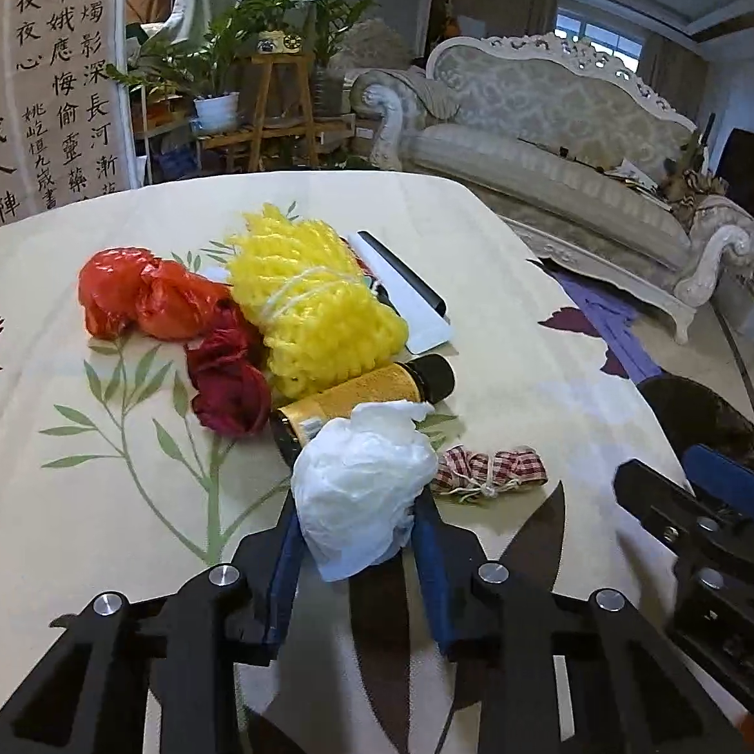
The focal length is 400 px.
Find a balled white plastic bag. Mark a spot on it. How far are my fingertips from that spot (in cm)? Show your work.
Where the fingertips would meet: at (356, 506), depth ≈ 13.1 cm
Balled white plastic bag: at (357, 479), depth ≈ 9.6 cm
Forward = object depth − fingertip depth = 9.6 − 13.1 = -3.5 cm
Right of the fingertips ≈ 0.0 cm
Down from the fingertips ≈ -1.6 cm
Total distance = √(forward² + right² + down²) = √((-3.5)² + 0.0² + (-1.6)²) = 3.8 cm
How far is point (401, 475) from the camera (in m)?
0.098
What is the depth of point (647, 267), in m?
1.233
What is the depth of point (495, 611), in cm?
6.8
